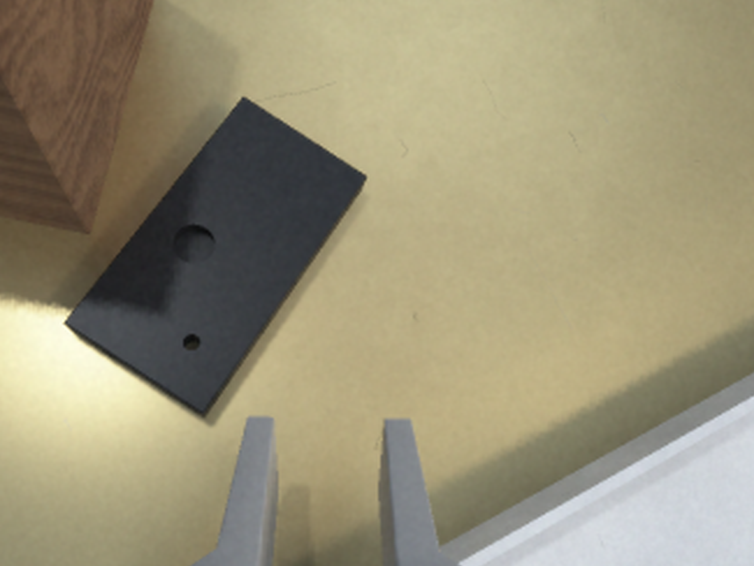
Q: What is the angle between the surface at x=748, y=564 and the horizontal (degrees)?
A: 0
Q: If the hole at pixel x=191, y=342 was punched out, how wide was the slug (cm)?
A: 0.4
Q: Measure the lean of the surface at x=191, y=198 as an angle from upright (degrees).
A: 90
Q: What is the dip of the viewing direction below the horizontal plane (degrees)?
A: 68
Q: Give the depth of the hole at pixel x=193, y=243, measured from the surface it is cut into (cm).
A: 0.4
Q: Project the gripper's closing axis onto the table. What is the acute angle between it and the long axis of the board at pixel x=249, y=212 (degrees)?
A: 58
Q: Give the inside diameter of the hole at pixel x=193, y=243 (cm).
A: 1.1
